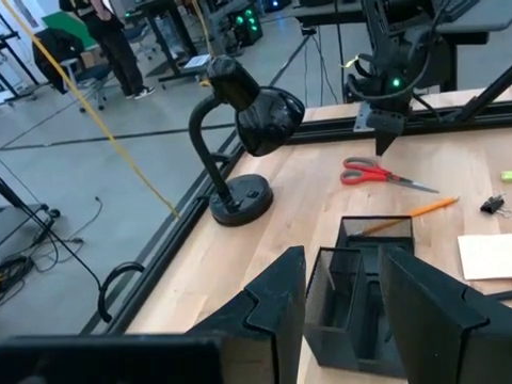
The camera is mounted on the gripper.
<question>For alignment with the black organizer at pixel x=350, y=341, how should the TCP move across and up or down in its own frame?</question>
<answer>3.5 cm to the right, 21.0 cm down</answer>
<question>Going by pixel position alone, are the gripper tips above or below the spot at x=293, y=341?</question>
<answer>above</answer>
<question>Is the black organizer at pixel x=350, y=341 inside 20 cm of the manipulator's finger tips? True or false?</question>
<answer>false</answer>
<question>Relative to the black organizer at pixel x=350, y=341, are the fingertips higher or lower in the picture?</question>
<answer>higher</answer>
